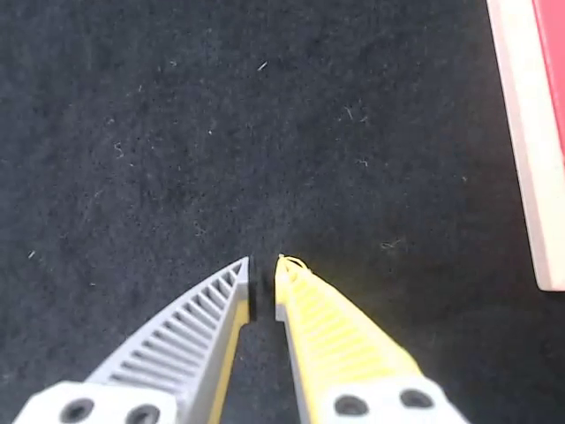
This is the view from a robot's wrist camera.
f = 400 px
The vector from the point at (277,110) to the red triangle near (552,53) has a length of 9.3 centimeters.
From the look of it, the red triangle near (552,53) is 13.1 centimeters from the camera.
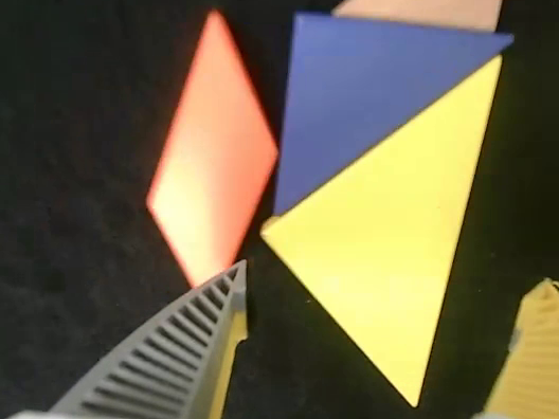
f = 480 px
The vector from the point at (183,67) to the point at (194,35) has a length of 0.8 centimeters.
From the look of it, the yellow triangle near (394,220) is 12.0 centimeters from the camera.
